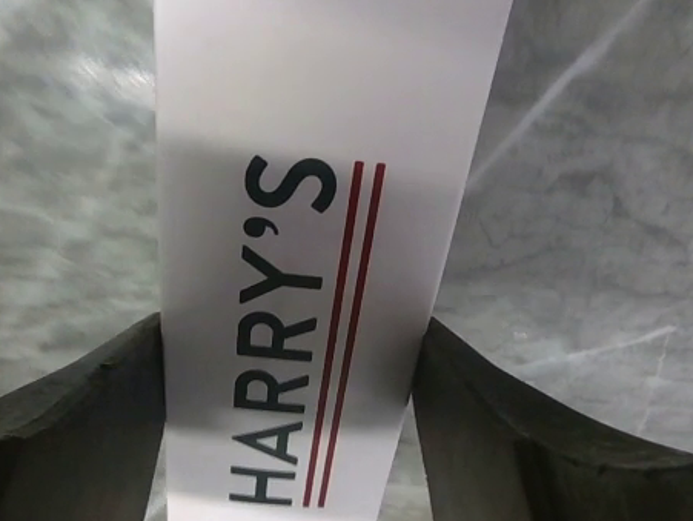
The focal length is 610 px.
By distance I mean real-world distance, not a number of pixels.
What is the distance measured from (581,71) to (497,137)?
0.024 m

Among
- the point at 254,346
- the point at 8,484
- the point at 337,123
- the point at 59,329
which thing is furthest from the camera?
the point at 59,329

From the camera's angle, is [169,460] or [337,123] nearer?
[337,123]

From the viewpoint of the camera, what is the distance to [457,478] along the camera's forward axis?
8.5cm

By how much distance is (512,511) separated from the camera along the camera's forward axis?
61 millimetres

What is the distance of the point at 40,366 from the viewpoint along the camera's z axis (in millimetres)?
183

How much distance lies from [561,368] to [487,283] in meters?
0.043

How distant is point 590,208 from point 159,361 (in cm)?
11.5

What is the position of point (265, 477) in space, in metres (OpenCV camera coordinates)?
(-0.020, 0.052, 0.144)

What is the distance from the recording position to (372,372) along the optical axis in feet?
0.426

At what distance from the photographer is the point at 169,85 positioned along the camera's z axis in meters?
0.097

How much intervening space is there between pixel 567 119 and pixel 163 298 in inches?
4.06

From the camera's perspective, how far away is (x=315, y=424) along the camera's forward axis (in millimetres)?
137

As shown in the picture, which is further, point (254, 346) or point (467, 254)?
point (467, 254)

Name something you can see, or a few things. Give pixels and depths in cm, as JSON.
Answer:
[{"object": "counter", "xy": [607, 197], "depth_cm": 16.1}]

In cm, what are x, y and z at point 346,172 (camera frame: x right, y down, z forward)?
(0.0, -1.5, 10.6)

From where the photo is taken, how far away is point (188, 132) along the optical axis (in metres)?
0.101

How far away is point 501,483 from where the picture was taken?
0.065m
